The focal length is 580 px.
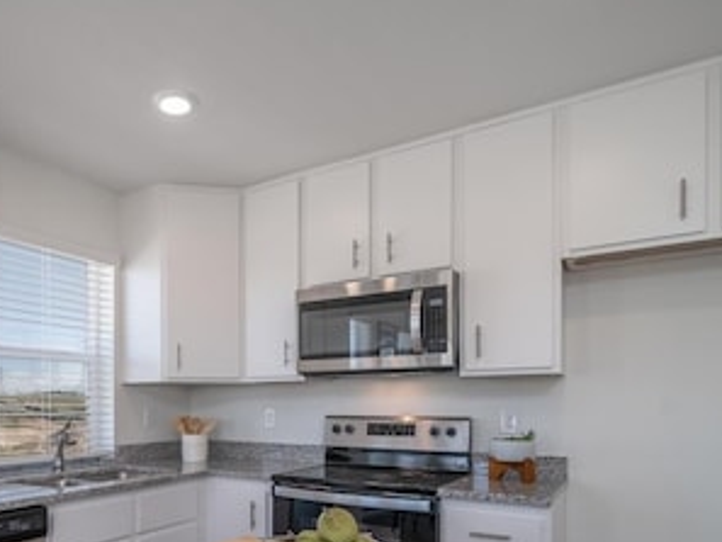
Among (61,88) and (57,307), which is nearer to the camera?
(61,88)

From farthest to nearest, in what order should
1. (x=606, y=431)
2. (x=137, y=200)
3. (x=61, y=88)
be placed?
1. (x=137, y=200)
2. (x=606, y=431)
3. (x=61, y=88)

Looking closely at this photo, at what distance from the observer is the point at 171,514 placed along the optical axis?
8.43 feet

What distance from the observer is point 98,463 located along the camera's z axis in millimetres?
2877

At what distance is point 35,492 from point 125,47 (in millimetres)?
1735

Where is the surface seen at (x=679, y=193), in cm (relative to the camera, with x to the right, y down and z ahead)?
(113, -25, 256)

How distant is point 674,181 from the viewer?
8.48ft

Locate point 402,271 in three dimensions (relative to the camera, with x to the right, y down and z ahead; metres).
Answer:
(0.16, 0.03, 2.94)

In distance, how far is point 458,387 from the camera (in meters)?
3.05

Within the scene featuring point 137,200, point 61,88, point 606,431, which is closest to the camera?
point 61,88

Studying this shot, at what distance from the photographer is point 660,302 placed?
282 centimetres

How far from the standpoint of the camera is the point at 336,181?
3154mm

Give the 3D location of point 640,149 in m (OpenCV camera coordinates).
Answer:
(1.02, -0.43, 2.65)

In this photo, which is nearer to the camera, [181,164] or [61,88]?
[61,88]

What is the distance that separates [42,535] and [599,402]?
2465 millimetres

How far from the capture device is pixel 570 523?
273 centimetres

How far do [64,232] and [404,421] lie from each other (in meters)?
2.08

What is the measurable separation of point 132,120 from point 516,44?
153 cm

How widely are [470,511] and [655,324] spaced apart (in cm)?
116

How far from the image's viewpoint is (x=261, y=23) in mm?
2033

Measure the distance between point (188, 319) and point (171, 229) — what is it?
51cm

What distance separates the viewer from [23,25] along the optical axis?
1.86m

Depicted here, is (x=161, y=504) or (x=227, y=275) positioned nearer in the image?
(x=161, y=504)
